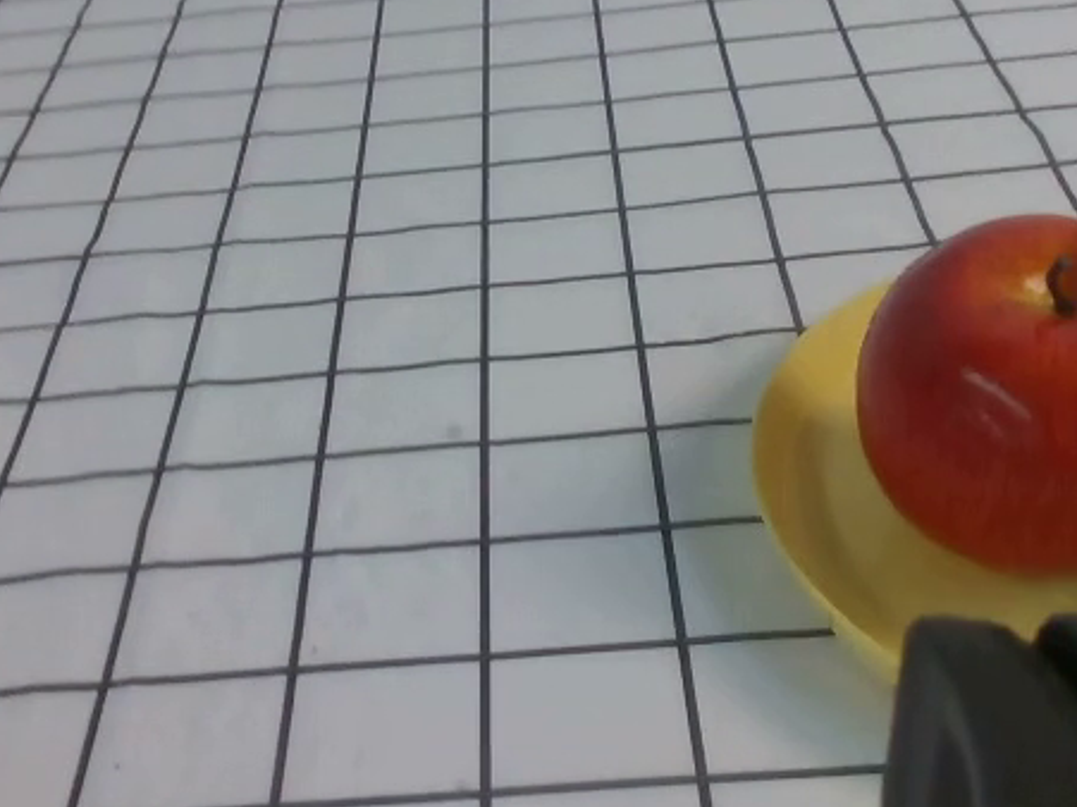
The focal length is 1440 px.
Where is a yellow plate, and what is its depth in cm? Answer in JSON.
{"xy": [877, 574], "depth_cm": 35.1}
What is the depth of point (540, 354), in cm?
44.4
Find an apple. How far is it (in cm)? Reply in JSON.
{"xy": [1047, 354], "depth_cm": 29.9}
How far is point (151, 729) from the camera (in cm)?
35.0
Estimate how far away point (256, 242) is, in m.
0.518
